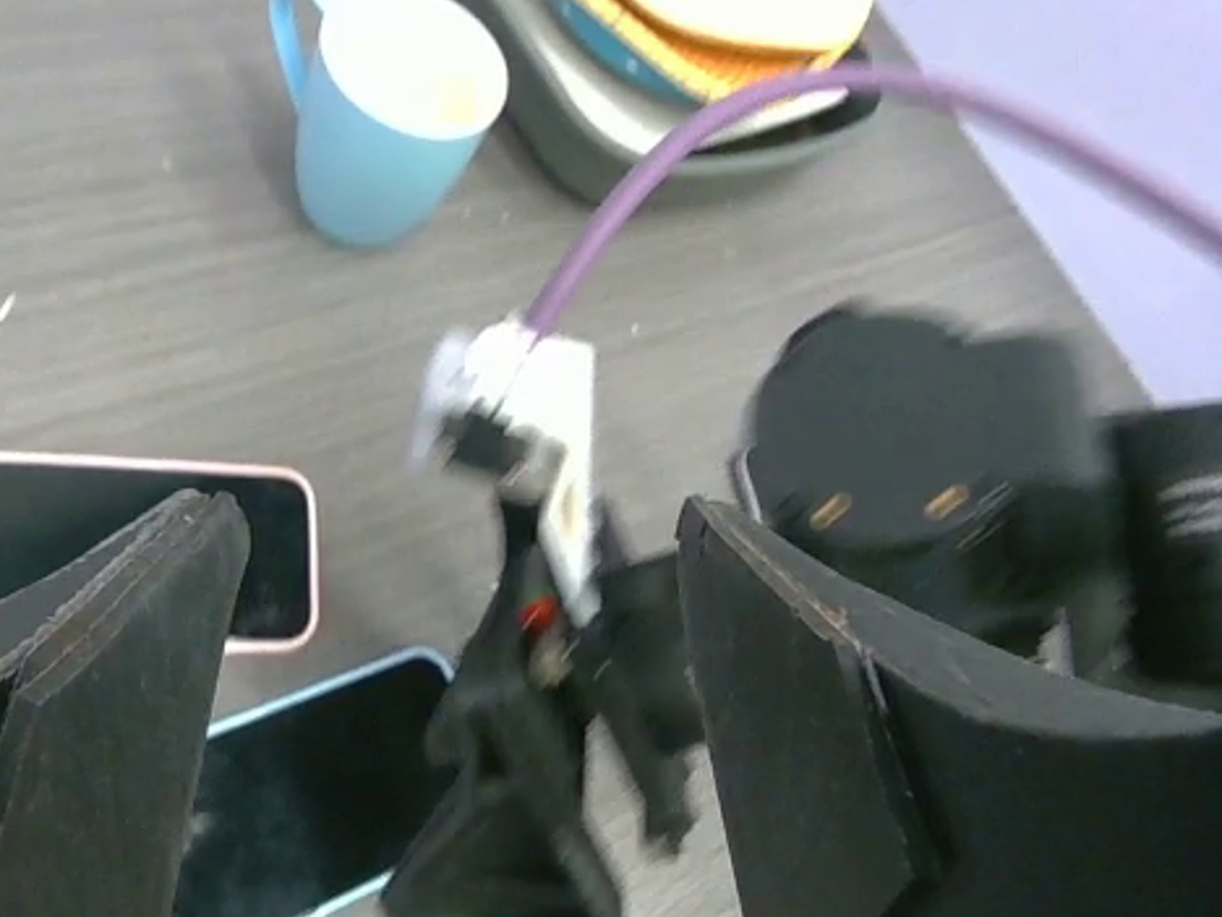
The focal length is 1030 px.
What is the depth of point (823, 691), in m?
0.093
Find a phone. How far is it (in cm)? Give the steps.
Location: (322, 785)
Endpoints: (248, 714), (341, 904)
Apparent span = √((341 - 248)² + (904 - 714)²) = 212 px
Actual span ≈ 7.5 cm
Distance from the camera = focal length · actual span / apparent span = 1030 · 7.5 / 212 = 36.4 cm
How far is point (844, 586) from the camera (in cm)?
10.8
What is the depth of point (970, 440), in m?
0.200
